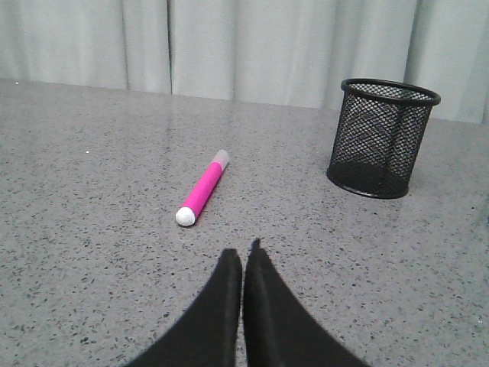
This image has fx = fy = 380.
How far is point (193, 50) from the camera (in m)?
0.611
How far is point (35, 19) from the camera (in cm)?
60.0
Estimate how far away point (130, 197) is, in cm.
31.9
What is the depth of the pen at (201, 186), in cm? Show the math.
Physical size ~ 1.6 cm
Endpoints: (195, 183), (211, 193)
Apparent size = sqrt((211 - 195)**2 + (193 - 183)**2) = 19 px
Distance = focal length * physical size / apparent size = 380 * 1.6 / 19 = 32.0 cm
